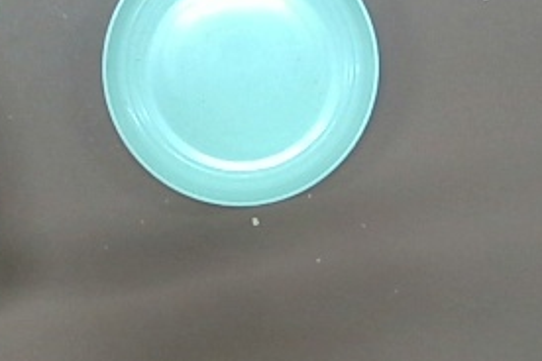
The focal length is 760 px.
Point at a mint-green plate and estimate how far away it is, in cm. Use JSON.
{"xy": [242, 50], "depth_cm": 56.0}
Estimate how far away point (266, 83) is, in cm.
56.3
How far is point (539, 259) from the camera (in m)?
0.588
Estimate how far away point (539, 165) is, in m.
0.577
